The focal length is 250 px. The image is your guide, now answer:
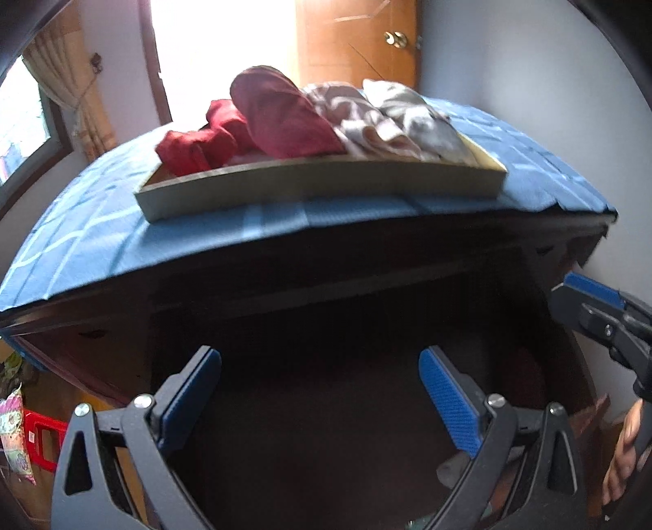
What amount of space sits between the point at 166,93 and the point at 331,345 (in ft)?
4.521

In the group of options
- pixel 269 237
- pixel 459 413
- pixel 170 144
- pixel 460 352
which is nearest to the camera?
pixel 459 413

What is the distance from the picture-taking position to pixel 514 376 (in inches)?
8.31

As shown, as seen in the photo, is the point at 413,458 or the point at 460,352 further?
the point at 460,352

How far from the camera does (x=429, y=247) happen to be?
0.164 metres

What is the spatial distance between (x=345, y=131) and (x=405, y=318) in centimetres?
20.8

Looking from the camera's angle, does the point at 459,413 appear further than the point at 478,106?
No

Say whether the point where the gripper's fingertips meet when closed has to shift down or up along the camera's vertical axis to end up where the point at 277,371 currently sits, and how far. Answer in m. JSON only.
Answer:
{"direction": "down", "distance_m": 0.060}

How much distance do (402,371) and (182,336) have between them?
230 mm

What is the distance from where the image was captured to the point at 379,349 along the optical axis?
253 mm

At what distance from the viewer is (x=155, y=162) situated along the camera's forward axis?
26.5 centimetres

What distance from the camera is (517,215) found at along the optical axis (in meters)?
0.157

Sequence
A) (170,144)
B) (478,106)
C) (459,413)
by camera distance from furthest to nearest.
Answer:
(478,106) → (170,144) → (459,413)

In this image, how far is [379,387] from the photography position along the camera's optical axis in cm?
22.7

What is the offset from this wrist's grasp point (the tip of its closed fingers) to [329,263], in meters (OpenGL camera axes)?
(0.006, 0.044, -0.026)

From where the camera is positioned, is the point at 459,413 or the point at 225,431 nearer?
the point at 459,413

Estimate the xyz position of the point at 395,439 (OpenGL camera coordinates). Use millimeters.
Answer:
(72, -151, -192)

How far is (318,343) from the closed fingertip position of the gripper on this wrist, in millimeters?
134

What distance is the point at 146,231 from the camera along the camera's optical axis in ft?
0.507

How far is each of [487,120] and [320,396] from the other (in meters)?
0.679

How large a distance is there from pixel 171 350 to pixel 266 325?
0.365 ft

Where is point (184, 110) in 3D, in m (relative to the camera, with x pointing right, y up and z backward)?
(-0.721, 0.897, -0.962)

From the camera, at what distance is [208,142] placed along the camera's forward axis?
0.582ft

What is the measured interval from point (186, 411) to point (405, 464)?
20.6 cm

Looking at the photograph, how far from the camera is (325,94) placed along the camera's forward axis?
0.191 metres

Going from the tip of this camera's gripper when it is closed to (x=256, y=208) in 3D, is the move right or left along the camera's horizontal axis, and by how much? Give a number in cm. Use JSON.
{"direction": "left", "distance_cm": 4.1}

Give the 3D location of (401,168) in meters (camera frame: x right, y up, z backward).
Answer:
(0.056, 0.076, -0.153)
